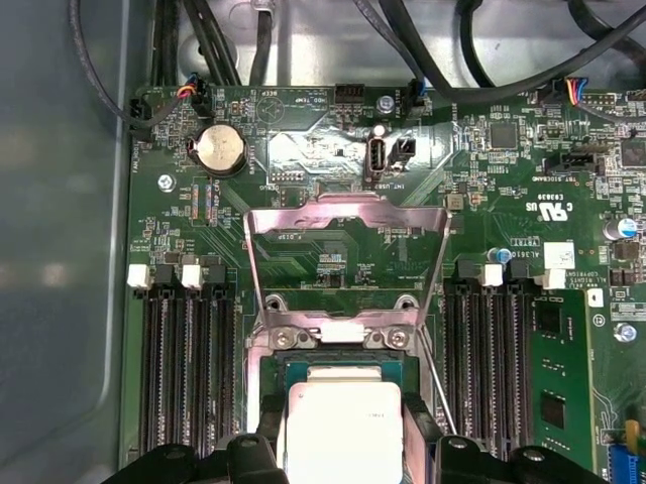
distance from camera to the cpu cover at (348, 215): 6.7 in
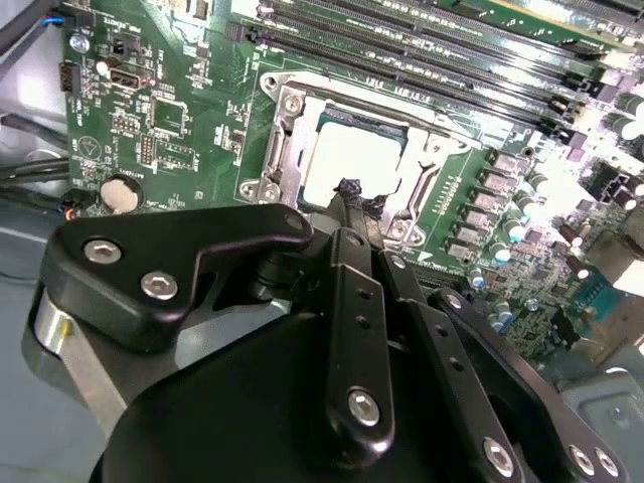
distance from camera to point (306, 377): 2.9 in
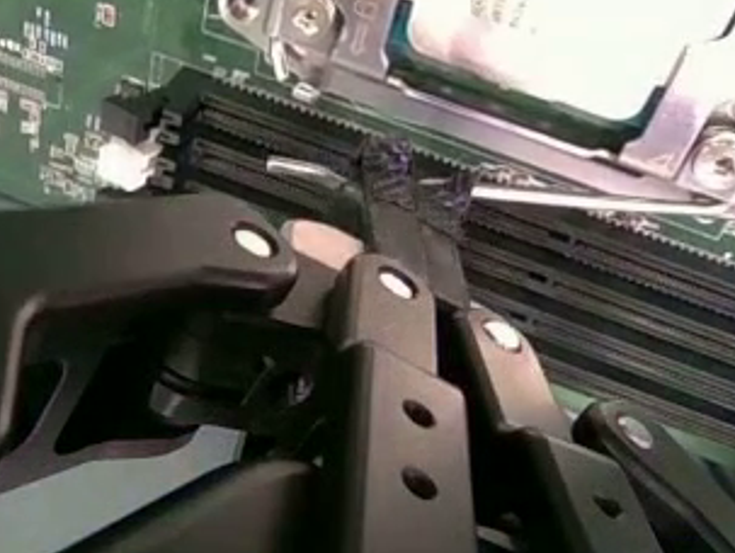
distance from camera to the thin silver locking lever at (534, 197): 6.6 in
